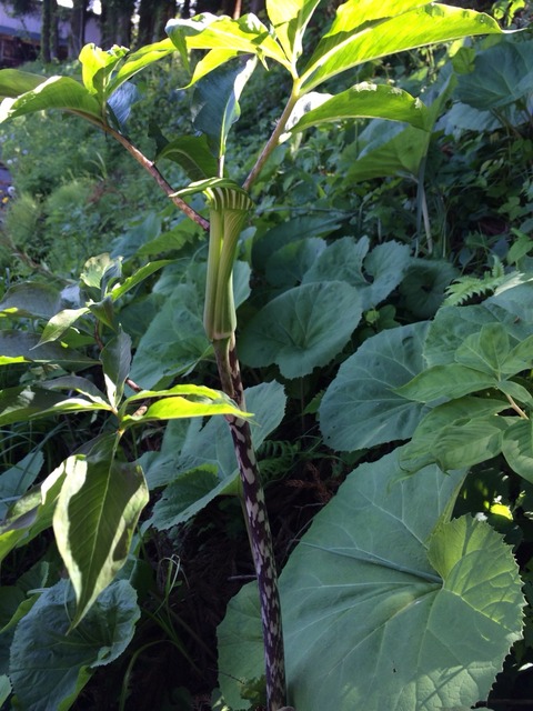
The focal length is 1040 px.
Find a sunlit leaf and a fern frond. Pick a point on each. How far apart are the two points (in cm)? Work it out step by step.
Sunlit leaf: at (98, 520), depth ≈ 75.7 cm
Fern frond: at (475, 286), depth ≈ 134.9 cm
Offset in the image plane ≈ 44.7 cm
Depth offset = 134.9 − 75.7 = 59.2 cm
Total distance = √(offset in the image plane² + depth offset²) = √(44.7² + 59.2²) = 74.2 cm
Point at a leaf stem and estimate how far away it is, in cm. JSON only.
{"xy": [152, 172], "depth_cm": 90.4}
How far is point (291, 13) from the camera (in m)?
0.84
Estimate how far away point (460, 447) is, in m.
0.94
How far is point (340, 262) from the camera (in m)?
1.71
